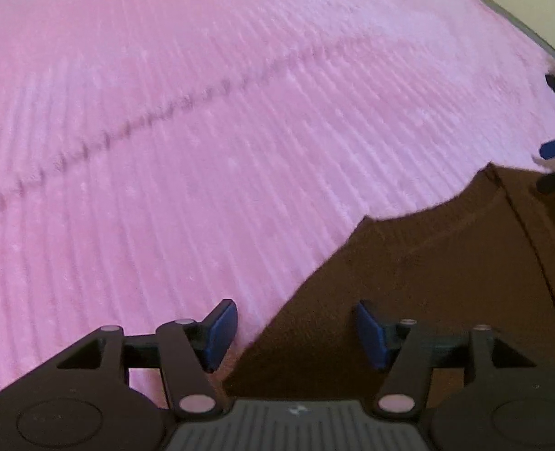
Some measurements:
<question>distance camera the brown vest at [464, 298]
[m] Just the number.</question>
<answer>0.173</answer>
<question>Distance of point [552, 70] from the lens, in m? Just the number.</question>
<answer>0.483</answer>
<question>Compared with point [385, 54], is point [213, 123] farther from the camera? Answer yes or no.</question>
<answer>no</answer>
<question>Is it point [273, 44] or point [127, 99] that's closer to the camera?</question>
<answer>point [127, 99]</answer>
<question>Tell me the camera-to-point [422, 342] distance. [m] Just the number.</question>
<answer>0.085</answer>
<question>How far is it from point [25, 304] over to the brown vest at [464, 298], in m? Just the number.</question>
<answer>0.248</answer>
